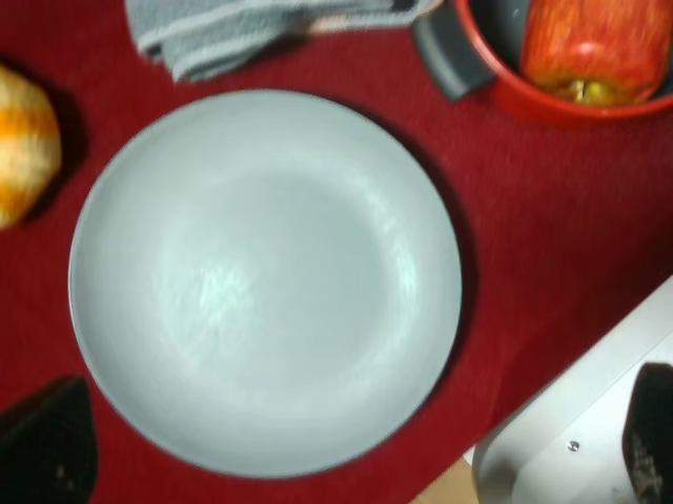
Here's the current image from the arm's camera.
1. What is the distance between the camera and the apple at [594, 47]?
11 inches
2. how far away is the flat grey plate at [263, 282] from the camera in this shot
15 inches
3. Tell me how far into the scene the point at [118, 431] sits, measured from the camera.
15 inches
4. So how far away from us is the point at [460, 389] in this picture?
15 inches
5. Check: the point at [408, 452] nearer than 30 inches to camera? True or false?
true
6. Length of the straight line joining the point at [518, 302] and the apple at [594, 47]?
6 inches
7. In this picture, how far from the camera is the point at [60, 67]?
15 inches
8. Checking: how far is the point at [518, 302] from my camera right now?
15 inches
